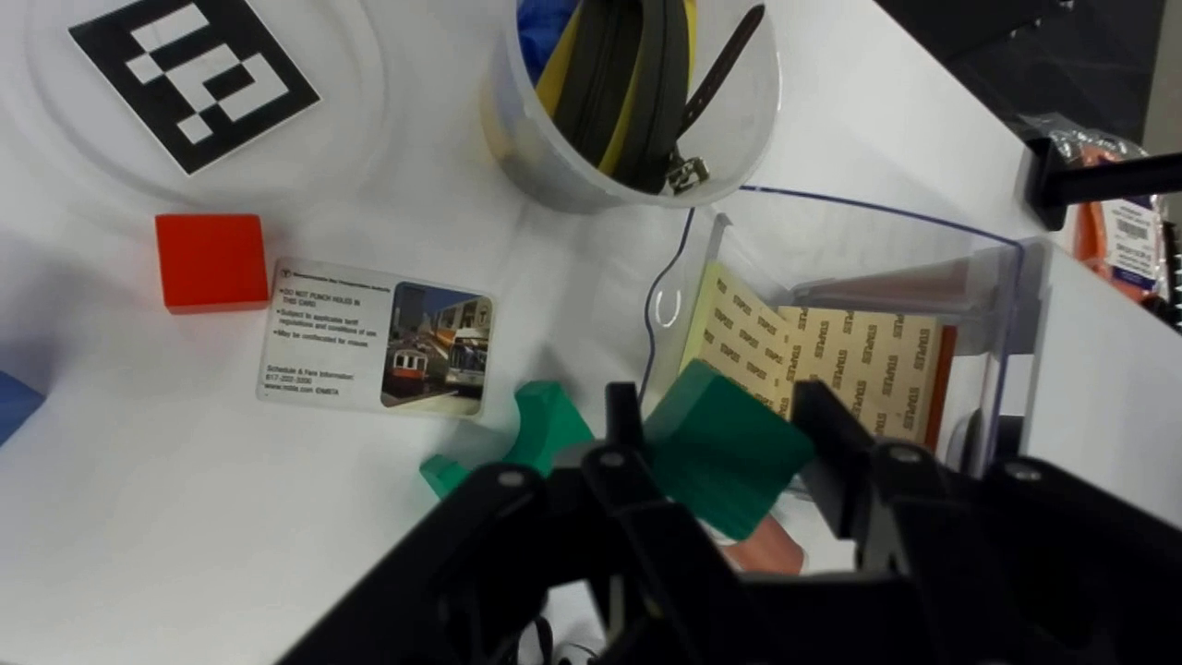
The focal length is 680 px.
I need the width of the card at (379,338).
Approx. 5.4cm
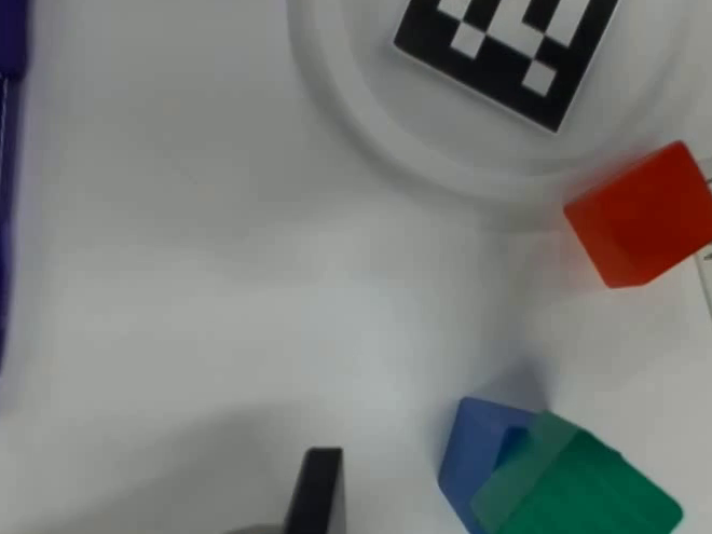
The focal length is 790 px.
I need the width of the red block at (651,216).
Approx. 3.7cm
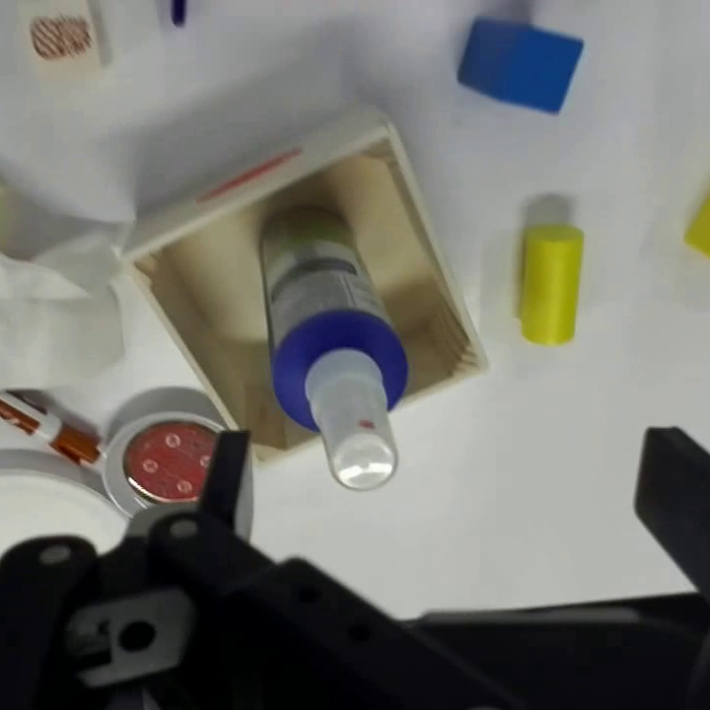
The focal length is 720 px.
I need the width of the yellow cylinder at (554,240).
Approx. 3.0cm
